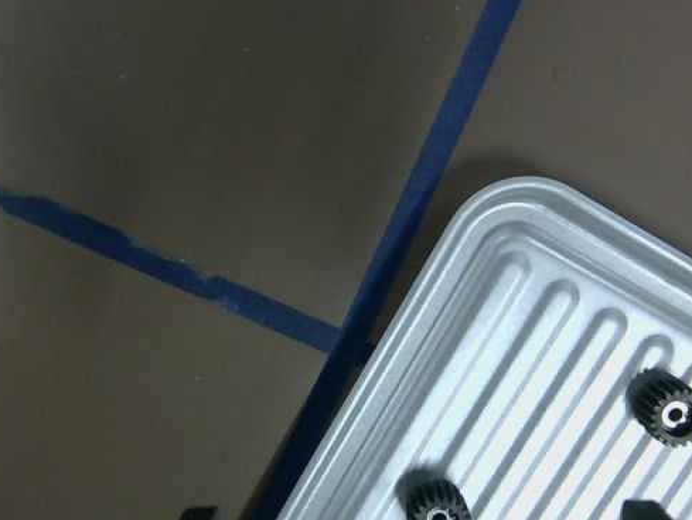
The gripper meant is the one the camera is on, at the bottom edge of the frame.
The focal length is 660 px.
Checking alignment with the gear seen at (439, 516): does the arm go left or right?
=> right
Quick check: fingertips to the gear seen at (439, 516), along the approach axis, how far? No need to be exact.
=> 7 cm
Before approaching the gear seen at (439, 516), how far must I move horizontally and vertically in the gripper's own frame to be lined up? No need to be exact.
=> 1 cm right and 3 cm down
